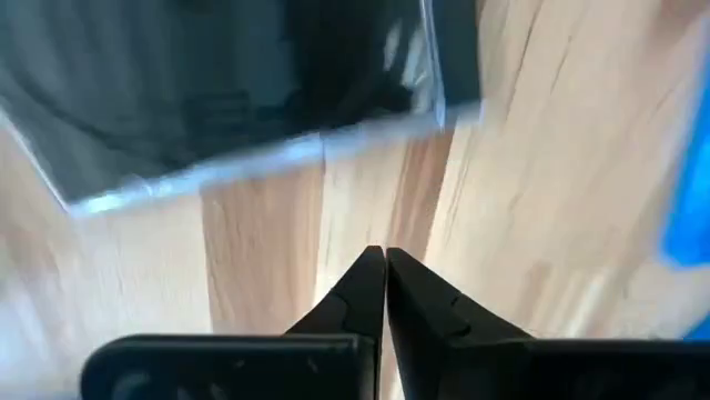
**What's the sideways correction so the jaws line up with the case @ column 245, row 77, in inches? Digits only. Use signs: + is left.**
1.7

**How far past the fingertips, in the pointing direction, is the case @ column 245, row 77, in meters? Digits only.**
0.019

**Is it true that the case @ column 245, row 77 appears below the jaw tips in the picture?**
no

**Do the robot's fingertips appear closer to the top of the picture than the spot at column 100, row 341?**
yes

